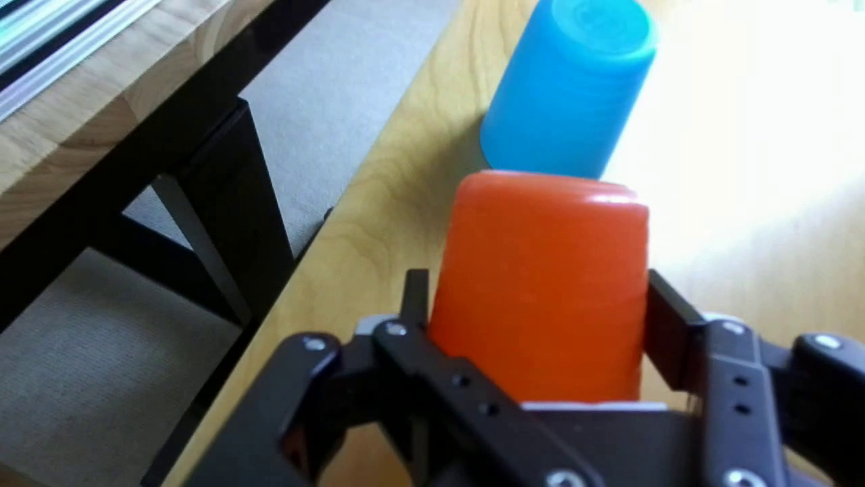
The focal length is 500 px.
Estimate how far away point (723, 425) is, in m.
0.08
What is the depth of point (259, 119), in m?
1.25
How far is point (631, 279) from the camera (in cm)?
13.8
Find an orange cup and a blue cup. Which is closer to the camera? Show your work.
Orange cup: at (548, 263), depth ≈ 13.4 cm
Blue cup: at (568, 101), depth ≈ 21.8 cm
Compare the depths: 13.4 < 21.8
Closer: orange cup
